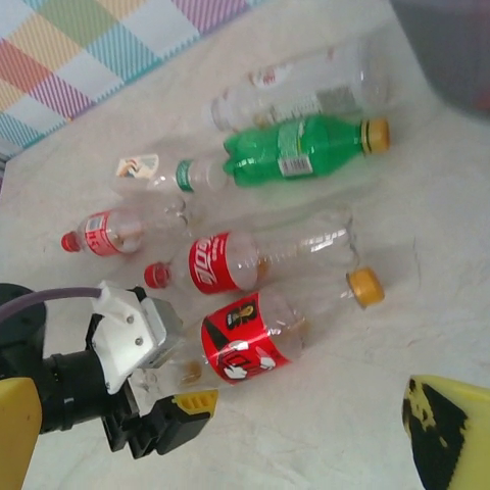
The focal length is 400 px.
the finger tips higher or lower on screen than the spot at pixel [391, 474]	higher
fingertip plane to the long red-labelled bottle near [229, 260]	26.7 centimeters
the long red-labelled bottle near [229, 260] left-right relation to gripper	right
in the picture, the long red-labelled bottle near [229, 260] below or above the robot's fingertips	above
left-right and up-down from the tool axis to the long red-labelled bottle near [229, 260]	right: 1.2 centimeters and down: 10.7 centimeters
